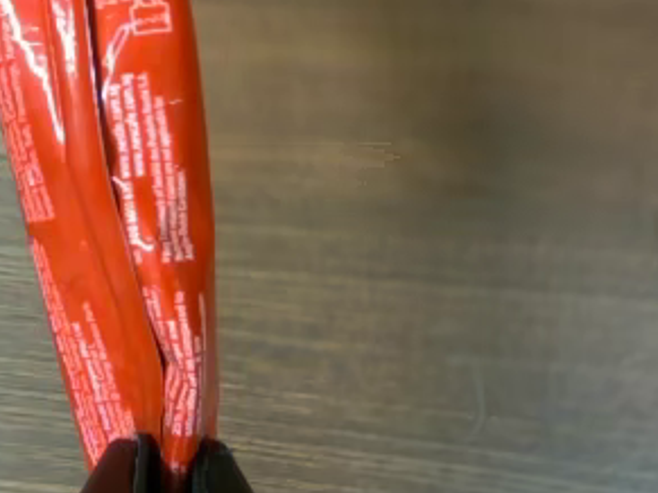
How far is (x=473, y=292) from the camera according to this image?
0.21m

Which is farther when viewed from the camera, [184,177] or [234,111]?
[234,111]

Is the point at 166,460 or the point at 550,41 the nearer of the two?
the point at 166,460

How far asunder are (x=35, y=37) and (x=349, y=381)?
0.14 m

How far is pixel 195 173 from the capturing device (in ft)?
0.29

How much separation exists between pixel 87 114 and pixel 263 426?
5.25 inches

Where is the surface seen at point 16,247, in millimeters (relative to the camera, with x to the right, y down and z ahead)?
(-86, 1, 191)

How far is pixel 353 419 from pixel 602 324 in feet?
0.23

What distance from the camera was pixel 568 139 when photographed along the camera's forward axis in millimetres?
209

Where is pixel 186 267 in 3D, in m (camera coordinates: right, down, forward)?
(-0.017, 0.003, 0.088)

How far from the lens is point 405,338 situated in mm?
204

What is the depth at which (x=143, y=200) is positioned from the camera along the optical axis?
8.5 centimetres

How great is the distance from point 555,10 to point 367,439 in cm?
12.5

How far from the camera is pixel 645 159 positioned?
21.1 cm

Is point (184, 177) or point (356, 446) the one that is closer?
point (184, 177)

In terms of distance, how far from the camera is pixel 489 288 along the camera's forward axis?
8.13 inches

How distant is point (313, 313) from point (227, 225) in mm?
33

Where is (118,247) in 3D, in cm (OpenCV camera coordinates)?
(-2.6, 0.0, 8.7)

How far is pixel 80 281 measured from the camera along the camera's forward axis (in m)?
0.09

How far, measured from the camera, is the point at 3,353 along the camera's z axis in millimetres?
191

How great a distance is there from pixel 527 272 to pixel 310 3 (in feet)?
0.30
